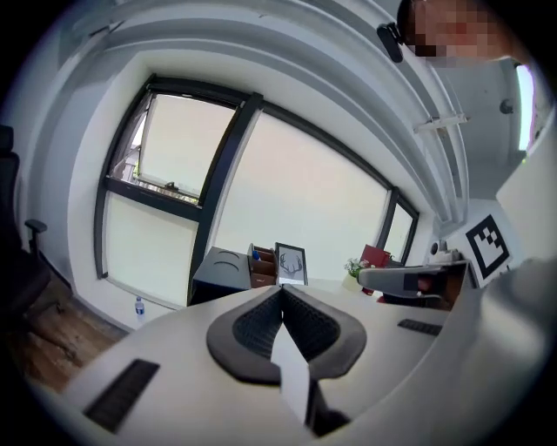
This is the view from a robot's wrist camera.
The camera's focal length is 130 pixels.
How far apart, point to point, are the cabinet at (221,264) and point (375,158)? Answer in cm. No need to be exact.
About 134 cm, straight-line.
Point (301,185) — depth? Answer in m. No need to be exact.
It's roughly 0.94 m from the lens.
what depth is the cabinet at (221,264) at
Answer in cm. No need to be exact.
The camera is 38 cm from the cabinet at (221,264).
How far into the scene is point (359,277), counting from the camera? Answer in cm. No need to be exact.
It's 15 cm away.
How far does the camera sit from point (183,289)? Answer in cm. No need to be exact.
It's 80 cm away.
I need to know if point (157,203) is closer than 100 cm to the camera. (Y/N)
Y
